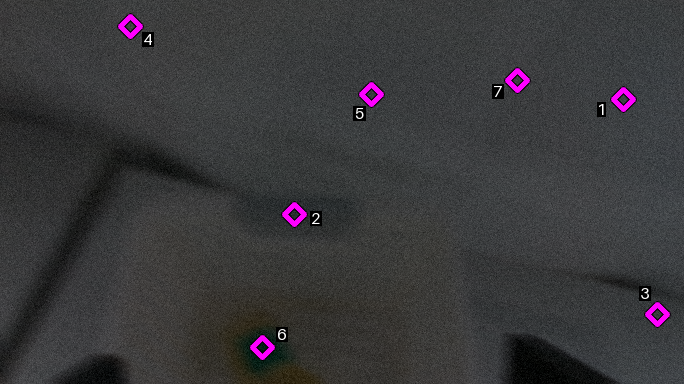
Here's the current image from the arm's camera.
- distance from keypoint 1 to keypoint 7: 48mm
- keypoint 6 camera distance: 326mm
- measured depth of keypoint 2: 284mm
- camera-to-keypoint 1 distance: 220mm
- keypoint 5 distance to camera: 261mm
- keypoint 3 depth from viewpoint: 400mm
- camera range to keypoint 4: 265mm
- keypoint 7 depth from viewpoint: 224mm
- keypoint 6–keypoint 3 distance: 321mm
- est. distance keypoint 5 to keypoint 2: 83mm
